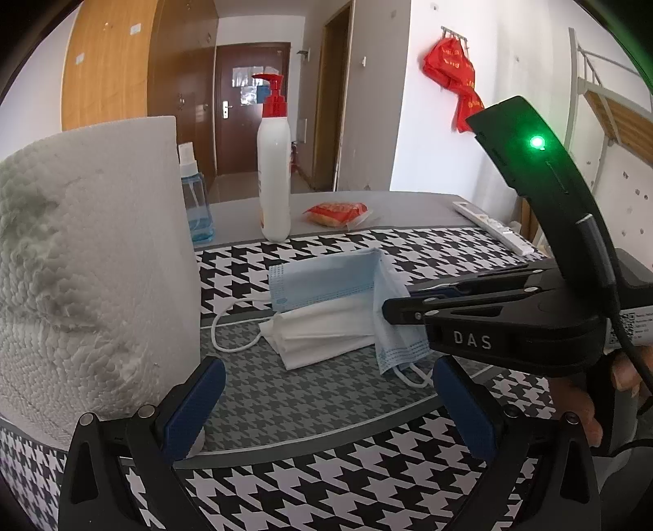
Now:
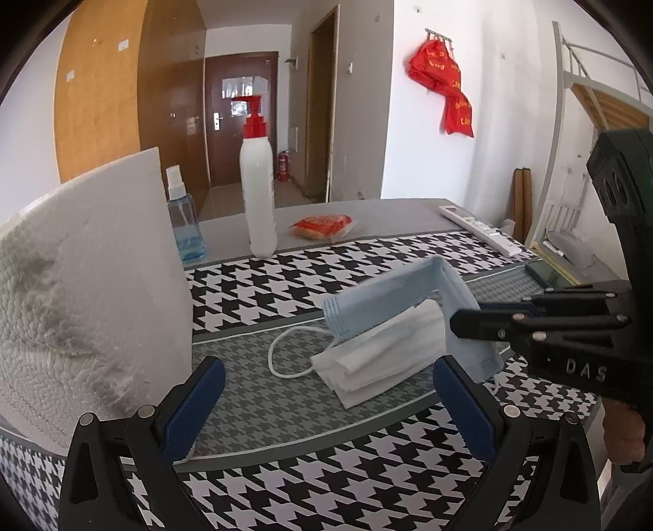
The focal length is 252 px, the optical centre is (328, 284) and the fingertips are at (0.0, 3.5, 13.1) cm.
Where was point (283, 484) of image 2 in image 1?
[299, 483]
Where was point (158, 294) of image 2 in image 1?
[167, 270]
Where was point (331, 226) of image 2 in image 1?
[347, 214]
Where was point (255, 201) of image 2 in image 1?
[270, 183]
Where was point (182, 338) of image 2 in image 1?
[190, 320]
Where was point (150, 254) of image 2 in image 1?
[161, 226]
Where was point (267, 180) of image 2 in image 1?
[285, 161]
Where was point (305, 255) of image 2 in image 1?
[319, 241]
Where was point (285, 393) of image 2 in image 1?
[301, 383]
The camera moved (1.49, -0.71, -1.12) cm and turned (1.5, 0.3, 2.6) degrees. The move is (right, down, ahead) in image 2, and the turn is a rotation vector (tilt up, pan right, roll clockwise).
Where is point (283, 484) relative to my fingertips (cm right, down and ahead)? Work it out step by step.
In image 1: (299, 483)
Lens distortion: too large to triangulate
Estimated depth ≈ 11.3 cm
Right of the camera ≈ -2.7 cm
Down from the camera ≈ 11.9 cm
From the fingertips = (right, down, depth) - fingertips = (-2.7, 11.9, 11.3) - (0.0, 3.5, 13.1) = (-2.7, 8.4, -1.8) cm
If I closed now, would that point be between the fingertips? no
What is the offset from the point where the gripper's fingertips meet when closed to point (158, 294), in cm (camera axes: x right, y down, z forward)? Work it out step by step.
In image 1: (167, 270)
Lens distortion: too large to triangulate
Estimated depth ≈ 13.2 cm
Right of the camera ≈ -10.7 cm
Down from the camera ≈ 0.6 cm
From the fingertips = (right, down, depth) - fingertips = (-10.7, 0.6, 13.2) - (0.0, 3.5, 13.1) = (-10.7, -2.9, 0.1) cm
If I closed now, would that point be between the fingertips? no
